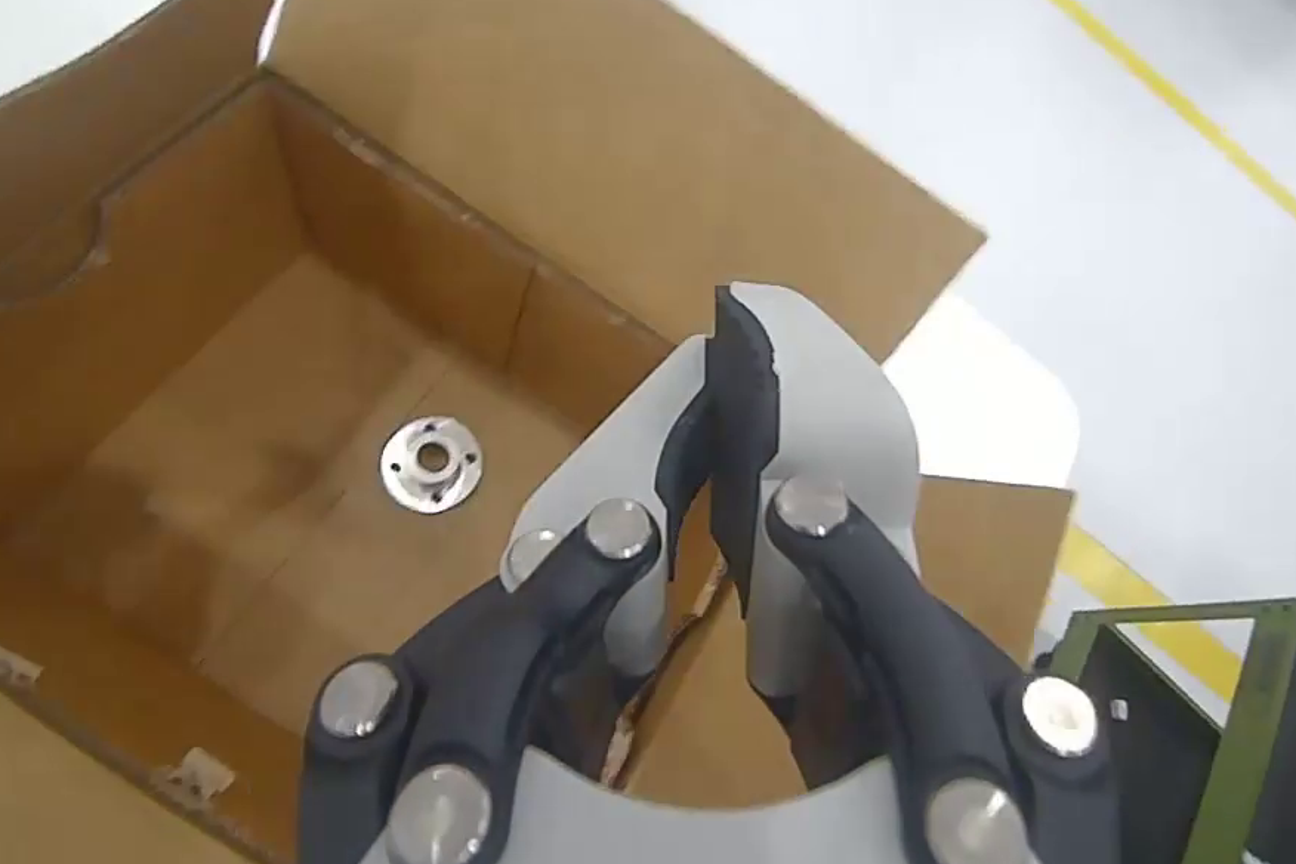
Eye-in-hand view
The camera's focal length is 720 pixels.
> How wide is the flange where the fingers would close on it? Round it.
0.06 m
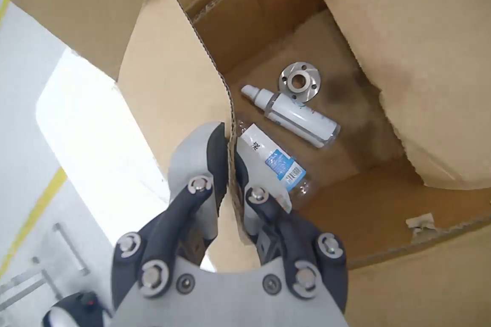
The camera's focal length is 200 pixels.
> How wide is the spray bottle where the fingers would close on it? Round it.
0.04 m
